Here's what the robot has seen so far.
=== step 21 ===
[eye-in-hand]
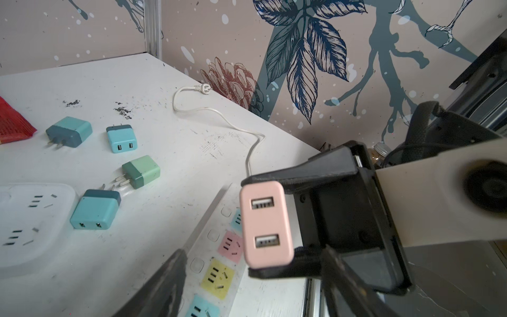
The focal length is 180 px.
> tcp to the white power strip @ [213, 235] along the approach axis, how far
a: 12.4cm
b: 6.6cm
a: 12.4cm
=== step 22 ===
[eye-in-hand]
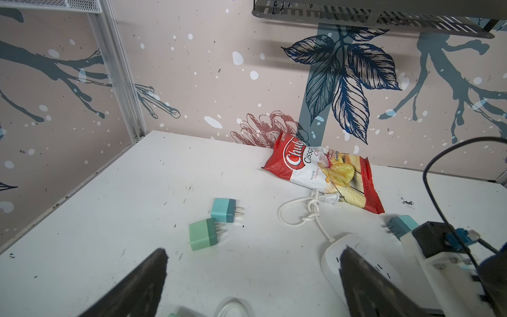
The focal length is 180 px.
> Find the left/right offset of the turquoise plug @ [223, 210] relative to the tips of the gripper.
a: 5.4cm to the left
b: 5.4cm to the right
a: 5.4cm to the left
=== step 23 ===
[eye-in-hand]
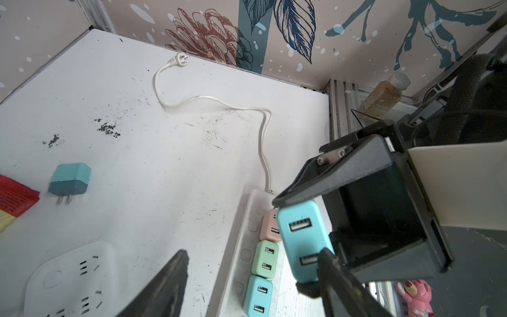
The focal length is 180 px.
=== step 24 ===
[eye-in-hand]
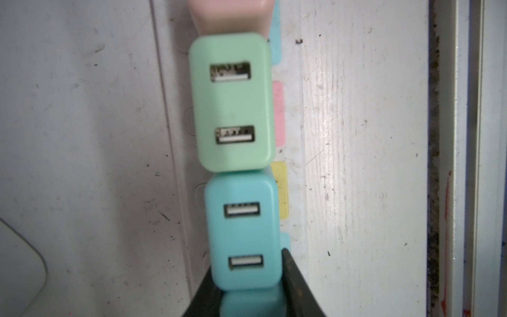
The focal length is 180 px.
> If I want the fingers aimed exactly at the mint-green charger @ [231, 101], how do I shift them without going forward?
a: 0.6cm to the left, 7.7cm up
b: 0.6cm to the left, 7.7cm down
a: 0.6cm to the left, 7.7cm up
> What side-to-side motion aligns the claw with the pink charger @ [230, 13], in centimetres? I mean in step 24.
0.6cm to the left
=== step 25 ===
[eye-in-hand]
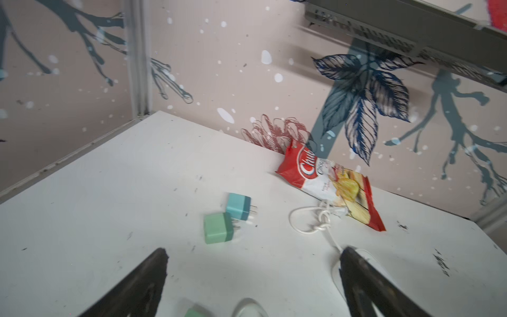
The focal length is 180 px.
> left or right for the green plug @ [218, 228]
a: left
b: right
a: left
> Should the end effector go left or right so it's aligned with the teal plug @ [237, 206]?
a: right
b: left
b: left
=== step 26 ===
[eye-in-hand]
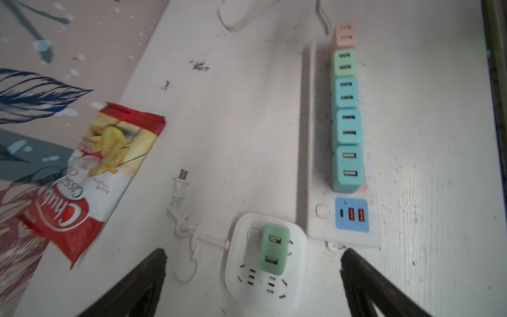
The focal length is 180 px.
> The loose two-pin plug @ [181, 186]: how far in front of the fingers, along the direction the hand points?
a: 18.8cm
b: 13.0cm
a: 18.8cm
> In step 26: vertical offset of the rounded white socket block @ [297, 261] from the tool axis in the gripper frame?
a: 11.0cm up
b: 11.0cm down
b: 11.0cm down
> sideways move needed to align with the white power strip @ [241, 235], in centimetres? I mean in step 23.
1.6cm to the left
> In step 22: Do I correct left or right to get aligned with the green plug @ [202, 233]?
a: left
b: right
a: left
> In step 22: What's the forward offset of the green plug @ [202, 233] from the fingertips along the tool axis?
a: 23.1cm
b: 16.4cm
b: 16.4cm
